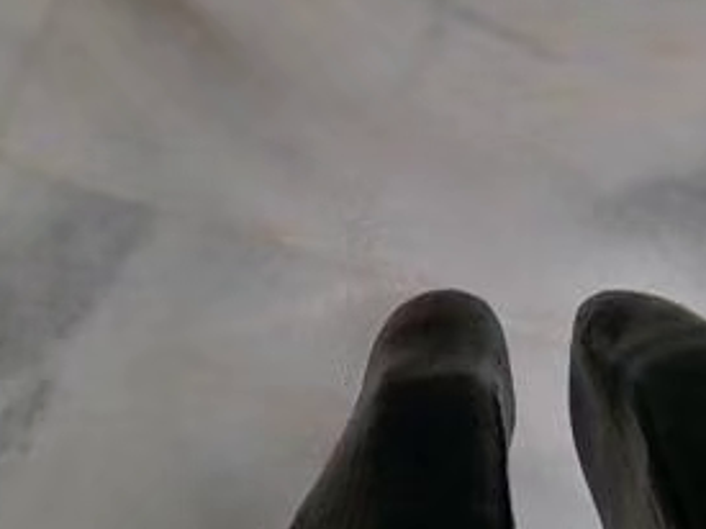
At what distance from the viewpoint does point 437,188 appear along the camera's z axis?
0.703m

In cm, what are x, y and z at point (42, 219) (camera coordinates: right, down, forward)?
(-22.1, -3.2, 76.6)

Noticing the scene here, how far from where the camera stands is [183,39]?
787 millimetres

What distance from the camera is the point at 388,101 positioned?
72.9cm

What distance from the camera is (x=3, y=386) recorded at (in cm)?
73.4

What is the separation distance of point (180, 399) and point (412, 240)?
188 millimetres

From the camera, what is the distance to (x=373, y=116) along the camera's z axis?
728mm

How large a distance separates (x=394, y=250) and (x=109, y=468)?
0.239 metres

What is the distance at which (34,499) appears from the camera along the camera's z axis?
2.328 feet

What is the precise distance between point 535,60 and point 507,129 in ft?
0.184

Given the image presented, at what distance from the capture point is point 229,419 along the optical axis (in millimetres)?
695

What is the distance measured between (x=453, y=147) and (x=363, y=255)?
97 millimetres

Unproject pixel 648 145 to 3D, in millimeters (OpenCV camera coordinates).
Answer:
(200, -80, 684)

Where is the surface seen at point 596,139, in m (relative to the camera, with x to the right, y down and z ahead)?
(0.167, -0.084, 0.691)

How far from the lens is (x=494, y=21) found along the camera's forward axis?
2.399 feet

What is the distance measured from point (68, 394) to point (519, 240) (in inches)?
12.74

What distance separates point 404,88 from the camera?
0.729m
